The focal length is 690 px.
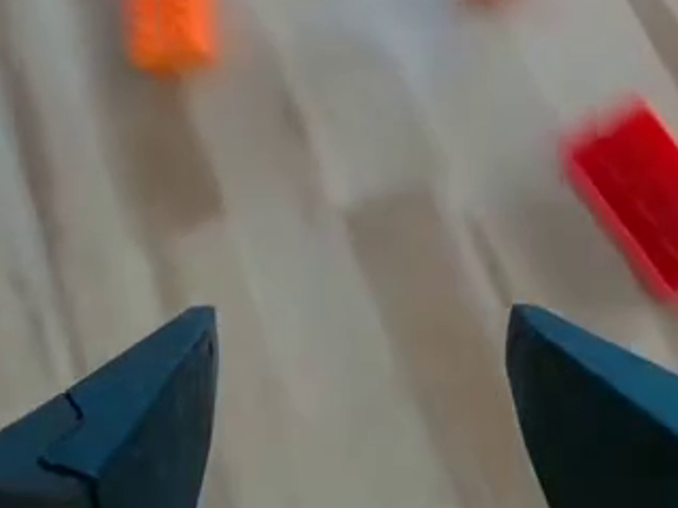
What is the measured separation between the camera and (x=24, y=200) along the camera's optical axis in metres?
0.306

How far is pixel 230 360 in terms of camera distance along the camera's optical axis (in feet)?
0.916

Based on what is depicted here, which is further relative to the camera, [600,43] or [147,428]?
[600,43]

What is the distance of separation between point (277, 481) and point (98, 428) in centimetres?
21.5

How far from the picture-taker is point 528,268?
0.262 m

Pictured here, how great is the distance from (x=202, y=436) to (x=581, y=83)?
0.223m

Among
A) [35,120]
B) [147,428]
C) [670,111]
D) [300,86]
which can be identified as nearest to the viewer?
[147,428]

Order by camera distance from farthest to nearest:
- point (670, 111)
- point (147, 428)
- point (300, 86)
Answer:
point (300, 86) → point (670, 111) → point (147, 428)

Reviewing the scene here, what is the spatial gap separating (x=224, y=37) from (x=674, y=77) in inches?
7.19

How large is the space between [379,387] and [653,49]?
165 millimetres

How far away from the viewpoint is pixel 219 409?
27.8cm

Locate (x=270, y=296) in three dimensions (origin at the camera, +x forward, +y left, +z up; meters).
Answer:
(0.279, 0.028, -0.017)

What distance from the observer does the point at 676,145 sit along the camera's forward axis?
9.16 inches

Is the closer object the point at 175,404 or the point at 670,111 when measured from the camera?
the point at 175,404

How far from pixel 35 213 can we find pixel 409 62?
0.587 ft

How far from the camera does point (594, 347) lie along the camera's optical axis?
0.092m

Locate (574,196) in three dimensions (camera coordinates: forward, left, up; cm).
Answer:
(26.2, -8.8, 2.2)

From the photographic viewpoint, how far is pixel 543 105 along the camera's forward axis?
26.8 centimetres

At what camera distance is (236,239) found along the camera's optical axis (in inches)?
11.21

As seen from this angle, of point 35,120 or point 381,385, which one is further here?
point 35,120

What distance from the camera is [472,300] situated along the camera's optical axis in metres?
0.264

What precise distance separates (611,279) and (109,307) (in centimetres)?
20.1

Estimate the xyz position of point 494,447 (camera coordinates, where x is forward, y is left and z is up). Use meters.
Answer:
(0.257, -0.056, -0.070)
